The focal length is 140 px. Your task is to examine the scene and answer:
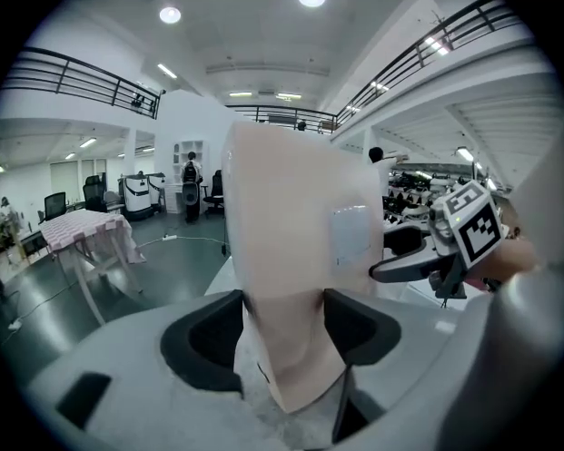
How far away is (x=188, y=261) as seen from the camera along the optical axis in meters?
1.467

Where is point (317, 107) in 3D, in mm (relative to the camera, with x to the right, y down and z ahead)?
(1935, -6475, 5963)

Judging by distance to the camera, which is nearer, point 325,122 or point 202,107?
point 202,107

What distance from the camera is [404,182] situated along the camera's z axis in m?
1.568

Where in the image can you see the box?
(292, 222)

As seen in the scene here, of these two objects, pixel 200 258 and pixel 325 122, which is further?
pixel 325 122

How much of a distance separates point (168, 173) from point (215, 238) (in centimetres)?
270.9

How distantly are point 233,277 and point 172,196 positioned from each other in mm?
3689

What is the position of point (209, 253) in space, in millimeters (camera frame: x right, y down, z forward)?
(-978, 383, 1710)

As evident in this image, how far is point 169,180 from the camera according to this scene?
302.4 centimetres

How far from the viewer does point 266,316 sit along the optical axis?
0.074 m

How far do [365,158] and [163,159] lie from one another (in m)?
5.038

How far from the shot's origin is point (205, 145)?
9.367ft

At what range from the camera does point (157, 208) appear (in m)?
2.818

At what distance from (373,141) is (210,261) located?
11.746 feet

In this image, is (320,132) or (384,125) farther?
(320,132)

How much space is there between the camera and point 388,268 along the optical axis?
0.466 ft

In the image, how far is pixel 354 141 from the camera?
10.867 ft
